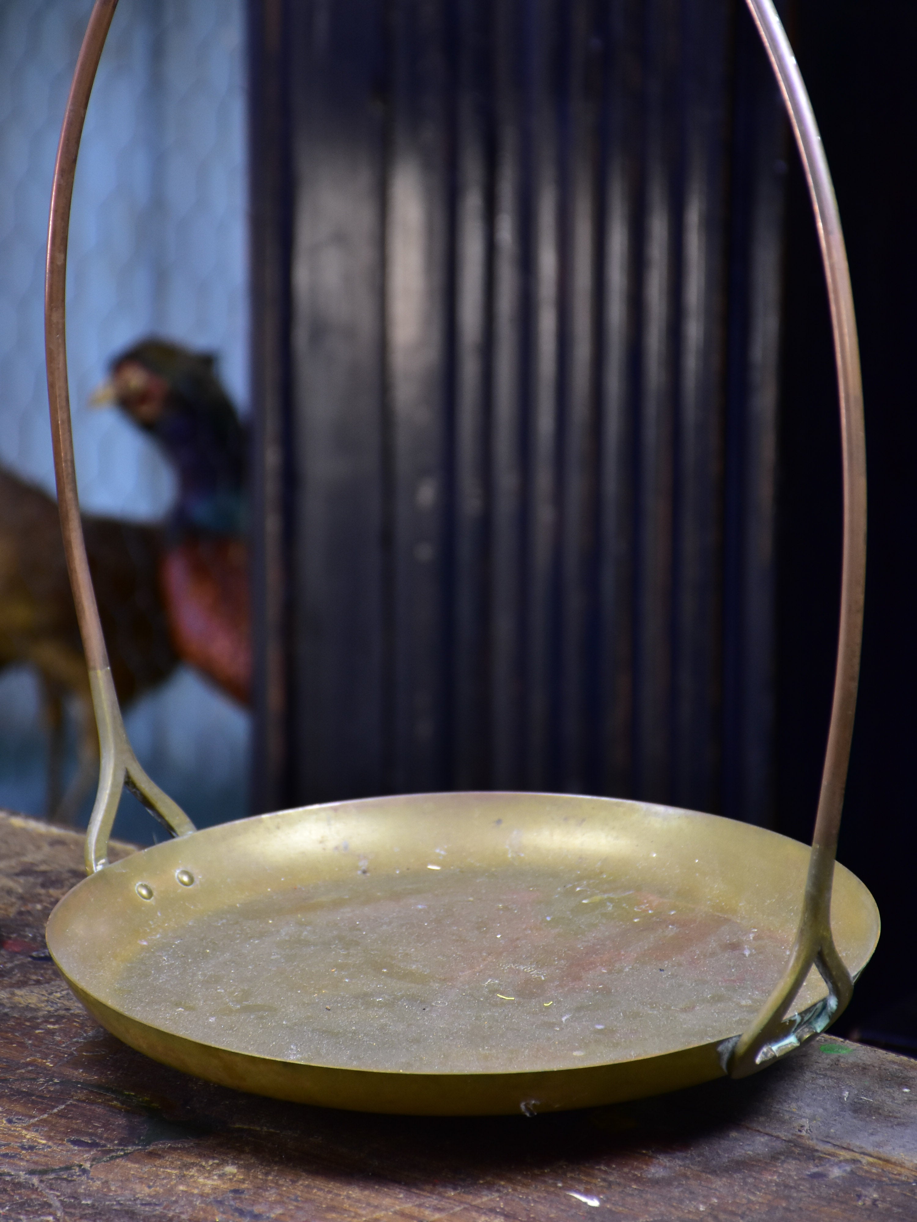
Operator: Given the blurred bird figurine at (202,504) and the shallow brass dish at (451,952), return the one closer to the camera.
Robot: The shallow brass dish is the nearer one.
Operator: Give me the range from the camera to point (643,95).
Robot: Roughly 101.7 cm from the viewpoint.
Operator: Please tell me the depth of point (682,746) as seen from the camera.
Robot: It's roughly 104.2 cm from the lens.
